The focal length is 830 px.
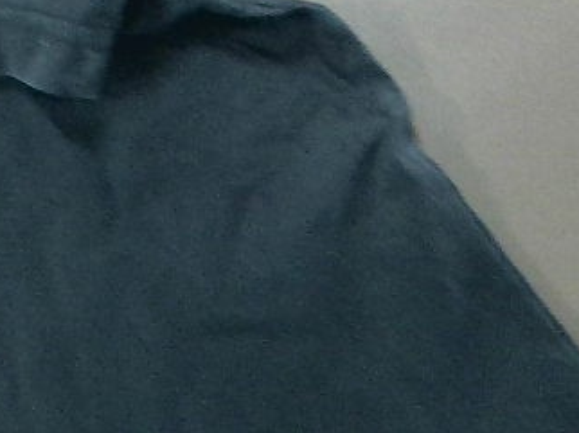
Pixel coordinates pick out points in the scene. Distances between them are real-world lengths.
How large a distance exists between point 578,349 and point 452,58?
94 mm

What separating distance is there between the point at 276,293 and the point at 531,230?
78 millimetres

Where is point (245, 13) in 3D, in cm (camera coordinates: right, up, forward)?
(-1.4, 6.4, 25.9)

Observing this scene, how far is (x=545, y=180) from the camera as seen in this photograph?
0.26 meters

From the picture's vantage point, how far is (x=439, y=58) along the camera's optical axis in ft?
0.87

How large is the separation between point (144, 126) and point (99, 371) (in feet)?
0.27

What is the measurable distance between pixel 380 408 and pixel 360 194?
6.5 cm

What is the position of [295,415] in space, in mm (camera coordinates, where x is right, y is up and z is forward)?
(2, -61, 257)

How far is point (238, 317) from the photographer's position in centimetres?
26.2

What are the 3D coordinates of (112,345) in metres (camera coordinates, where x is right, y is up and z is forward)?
(-0.057, -0.042, 0.265)

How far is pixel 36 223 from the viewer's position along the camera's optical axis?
27.2 cm

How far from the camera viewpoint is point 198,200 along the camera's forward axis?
26.7 centimetres

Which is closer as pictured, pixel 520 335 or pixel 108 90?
pixel 520 335

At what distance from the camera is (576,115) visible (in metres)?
0.26

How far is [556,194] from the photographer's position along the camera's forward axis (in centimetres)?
25.5

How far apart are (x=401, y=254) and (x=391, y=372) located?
0.04 metres

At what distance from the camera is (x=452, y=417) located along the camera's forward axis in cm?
24.9

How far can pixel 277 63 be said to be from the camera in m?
0.27

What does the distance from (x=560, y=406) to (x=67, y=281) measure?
154 mm
